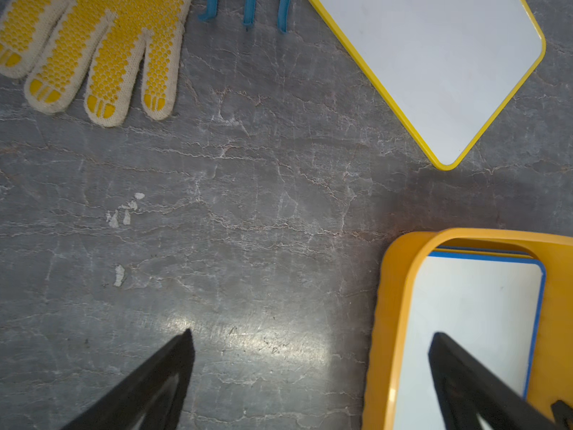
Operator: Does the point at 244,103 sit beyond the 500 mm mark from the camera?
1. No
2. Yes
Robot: 1
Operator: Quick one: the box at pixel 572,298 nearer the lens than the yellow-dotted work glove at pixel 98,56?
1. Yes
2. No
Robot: 2
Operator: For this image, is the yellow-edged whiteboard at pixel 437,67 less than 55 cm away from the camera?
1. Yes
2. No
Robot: 1
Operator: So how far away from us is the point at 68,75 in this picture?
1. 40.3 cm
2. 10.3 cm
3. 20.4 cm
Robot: 3
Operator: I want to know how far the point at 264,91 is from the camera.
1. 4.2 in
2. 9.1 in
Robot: 2
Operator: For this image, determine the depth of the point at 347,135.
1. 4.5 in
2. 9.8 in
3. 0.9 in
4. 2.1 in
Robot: 2
